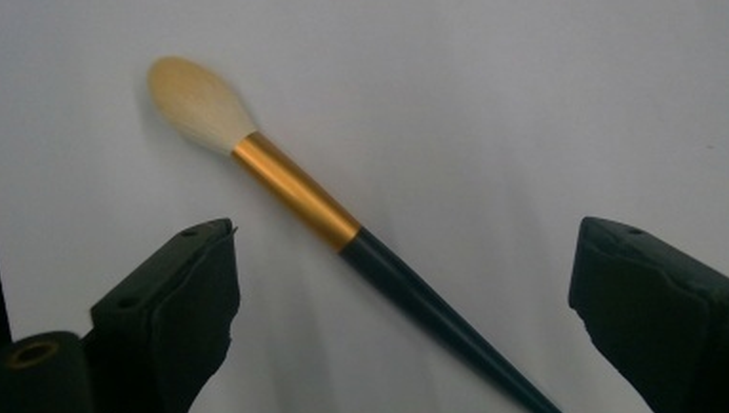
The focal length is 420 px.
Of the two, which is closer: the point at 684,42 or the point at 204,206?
the point at 204,206

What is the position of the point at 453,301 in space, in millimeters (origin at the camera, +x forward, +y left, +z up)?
(152, -33, -35)

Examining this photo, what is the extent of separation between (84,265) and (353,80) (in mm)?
110

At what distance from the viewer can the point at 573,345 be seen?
159mm

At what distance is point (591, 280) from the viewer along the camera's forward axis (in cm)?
8.9

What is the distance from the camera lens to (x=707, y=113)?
18.8cm

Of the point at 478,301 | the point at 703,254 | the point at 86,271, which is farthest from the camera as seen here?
the point at 703,254

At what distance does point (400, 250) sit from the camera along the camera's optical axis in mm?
151

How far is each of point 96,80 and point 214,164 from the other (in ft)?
0.16

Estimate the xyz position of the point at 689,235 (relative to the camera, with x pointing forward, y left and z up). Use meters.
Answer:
(0.177, -0.141, -0.012)

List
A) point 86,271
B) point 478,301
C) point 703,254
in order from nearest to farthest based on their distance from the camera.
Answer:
1. point 86,271
2. point 478,301
3. point 703,254

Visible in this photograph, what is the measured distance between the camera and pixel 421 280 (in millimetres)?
148

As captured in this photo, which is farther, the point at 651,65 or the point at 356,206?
the point at 651,65

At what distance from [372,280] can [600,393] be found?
0.331 ft

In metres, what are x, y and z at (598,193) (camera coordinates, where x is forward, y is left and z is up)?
(0.171, -0.097, 0.006)

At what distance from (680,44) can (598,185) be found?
8.5cm

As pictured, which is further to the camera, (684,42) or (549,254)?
(684,42)

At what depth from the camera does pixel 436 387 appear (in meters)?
0.15

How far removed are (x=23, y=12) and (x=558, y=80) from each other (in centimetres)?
19.9

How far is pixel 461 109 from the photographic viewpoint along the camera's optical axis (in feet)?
0.54

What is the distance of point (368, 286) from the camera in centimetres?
14.7

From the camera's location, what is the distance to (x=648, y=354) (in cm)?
7.4
